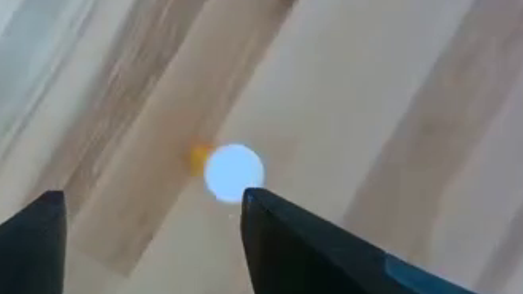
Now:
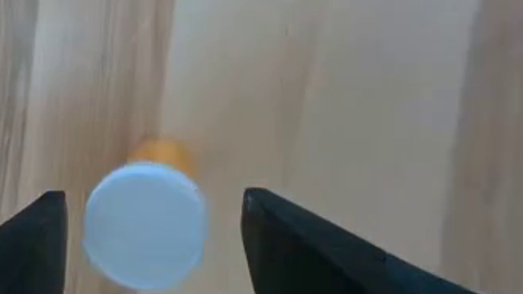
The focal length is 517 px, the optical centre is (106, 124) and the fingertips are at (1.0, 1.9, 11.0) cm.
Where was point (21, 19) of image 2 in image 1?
[165, 53]
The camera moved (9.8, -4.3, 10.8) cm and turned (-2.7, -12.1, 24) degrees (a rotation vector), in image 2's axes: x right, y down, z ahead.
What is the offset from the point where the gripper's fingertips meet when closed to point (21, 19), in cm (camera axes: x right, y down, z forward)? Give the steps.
Match in image 1: (165, 53)
Lens distortion: small
Without the rotation = (165, 53) rotated by (2.7, 12.1, -24) degrees = (236, -17)
Shift in x = 236 - 21 = 215 px
Pixels from centre = 236 - 106 = 130 px
Depth = (focal length * move right - pixels from centre * move ahead) / shift = (517 * 9.8 - 130 * 10.8) / 215 = (5066.6 - 1404) / 215 = 3662.6 / 215 = 17.0 cm
Right of the camera = (x - centre x) * depth / focal length = (21 - 106) * 17.0 / 517 = -2.8 cm
Down from the camera = (y - centre y) * depth / focal length = (19 - 124) * 17.0 / 517 = -3.5 cm
From the fingertips = (right, down, depth) - fingertips = (-2.8, -3.5, 17.0) - (1.0, 1.9, 11.0) = (-3.8, -5.4, 6.0) cm
Between the fingers? no
